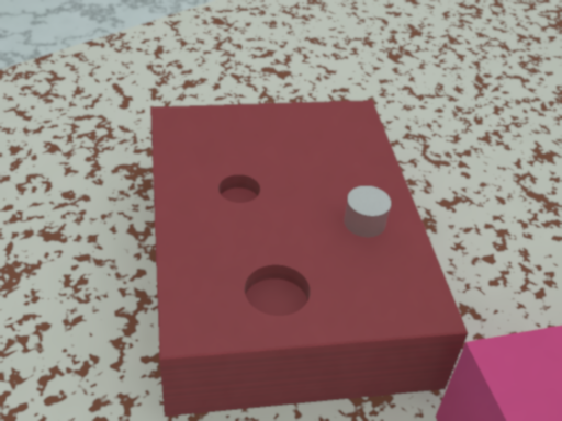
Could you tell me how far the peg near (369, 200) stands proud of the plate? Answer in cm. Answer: 1.0
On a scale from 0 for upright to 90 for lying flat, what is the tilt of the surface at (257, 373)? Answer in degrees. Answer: 0
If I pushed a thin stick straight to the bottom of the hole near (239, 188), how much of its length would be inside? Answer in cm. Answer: 0.6
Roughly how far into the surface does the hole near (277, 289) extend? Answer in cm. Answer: 0.7
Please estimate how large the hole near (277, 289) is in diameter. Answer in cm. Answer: 2.0
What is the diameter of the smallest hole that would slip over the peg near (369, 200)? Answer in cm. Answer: 1.4
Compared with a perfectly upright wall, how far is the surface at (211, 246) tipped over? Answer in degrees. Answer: 90
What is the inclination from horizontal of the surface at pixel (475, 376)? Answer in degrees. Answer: 89
